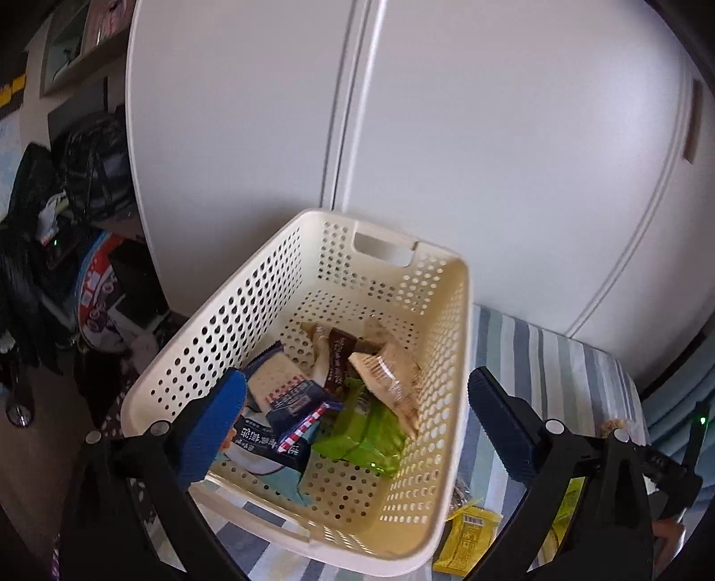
In terms of depth, which comes first from the camera: point <178, 406> or point <250, 301>? point <178, 406>
Estimate the real-world distance between point <300, 185> and point <403, 164>. 0.135 m
Depth-wise, which is further back, point <391, 319> or point <265, 487>? point <391, 319>
